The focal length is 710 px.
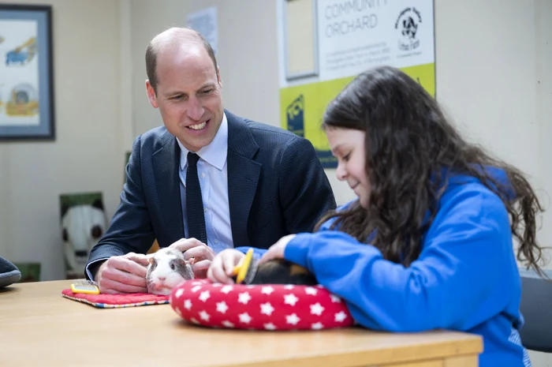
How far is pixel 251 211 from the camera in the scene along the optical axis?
2217mm

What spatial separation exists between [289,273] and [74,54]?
4.90m

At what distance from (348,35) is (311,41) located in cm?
31

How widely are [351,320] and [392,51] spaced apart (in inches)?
81.0

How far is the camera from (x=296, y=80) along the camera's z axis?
373 centimetres

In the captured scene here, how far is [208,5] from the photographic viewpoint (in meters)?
4.68

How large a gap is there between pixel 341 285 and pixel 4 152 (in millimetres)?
4953

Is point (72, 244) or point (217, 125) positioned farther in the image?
point (72, 244)

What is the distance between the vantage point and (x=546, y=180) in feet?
7.81

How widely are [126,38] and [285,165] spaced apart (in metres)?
4.04

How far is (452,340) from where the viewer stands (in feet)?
3.57

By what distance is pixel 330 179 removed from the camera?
3510mm

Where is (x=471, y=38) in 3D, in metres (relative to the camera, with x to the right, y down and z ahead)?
(0.72, -0.54, 2.64)

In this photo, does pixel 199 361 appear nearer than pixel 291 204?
Yes

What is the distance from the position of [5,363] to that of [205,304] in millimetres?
328

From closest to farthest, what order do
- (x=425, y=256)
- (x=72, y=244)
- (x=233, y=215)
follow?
(x=425, y=256) → (x=233, y=215) → (x=72, y=244)

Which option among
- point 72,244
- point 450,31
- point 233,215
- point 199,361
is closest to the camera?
point 199,361

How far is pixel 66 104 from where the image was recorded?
225 inches

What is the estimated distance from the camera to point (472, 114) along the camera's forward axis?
2639 mm

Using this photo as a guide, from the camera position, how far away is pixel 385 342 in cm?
109

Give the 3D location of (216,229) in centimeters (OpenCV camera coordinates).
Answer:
(-19, 14, 224)

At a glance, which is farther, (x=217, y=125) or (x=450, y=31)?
(x=450, y=31)

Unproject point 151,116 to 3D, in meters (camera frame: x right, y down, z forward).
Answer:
(-0.96, -0.52, 5.50)
